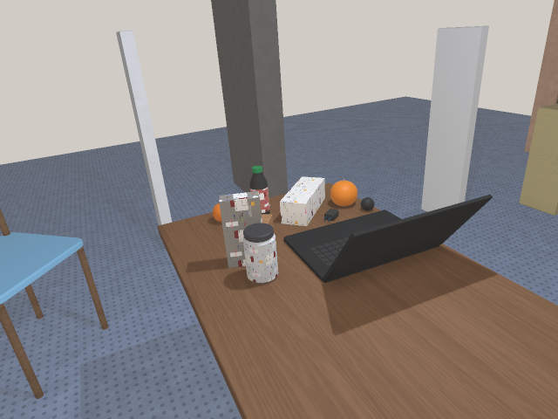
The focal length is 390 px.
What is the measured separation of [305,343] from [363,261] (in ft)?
0.740

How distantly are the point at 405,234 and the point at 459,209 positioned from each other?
0.383 feet

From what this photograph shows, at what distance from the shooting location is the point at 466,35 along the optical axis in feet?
6.838

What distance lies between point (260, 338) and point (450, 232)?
0.496 m

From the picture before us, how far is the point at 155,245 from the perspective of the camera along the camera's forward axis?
2502mm

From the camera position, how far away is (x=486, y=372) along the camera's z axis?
61.0 centimetres

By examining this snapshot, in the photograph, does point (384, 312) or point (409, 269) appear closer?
point (384, 312)

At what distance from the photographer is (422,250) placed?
0.931 meters

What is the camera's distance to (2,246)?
1624mm

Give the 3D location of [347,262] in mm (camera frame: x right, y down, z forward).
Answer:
(138, 106, 788)

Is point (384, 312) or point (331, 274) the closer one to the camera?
point (384, 312)

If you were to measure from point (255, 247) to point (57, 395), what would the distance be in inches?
47.22

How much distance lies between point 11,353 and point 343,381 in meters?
1.710

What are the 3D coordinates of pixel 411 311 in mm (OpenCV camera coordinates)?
(253, 195, 750)

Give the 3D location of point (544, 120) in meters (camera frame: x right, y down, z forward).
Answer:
(1.634, -0.545, 2.410)

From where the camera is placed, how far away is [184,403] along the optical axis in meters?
1.409

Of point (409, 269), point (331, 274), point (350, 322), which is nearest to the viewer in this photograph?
point (350, 322)

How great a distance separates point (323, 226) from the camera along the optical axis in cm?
106.6

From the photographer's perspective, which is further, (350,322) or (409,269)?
(409,269)

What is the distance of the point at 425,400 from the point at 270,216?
0.565 m

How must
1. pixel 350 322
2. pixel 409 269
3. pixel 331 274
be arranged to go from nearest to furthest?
pixel 350 322 < pixel 331 274 < pixel 409 269

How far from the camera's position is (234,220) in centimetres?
88.2

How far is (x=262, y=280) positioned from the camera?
85.6cm
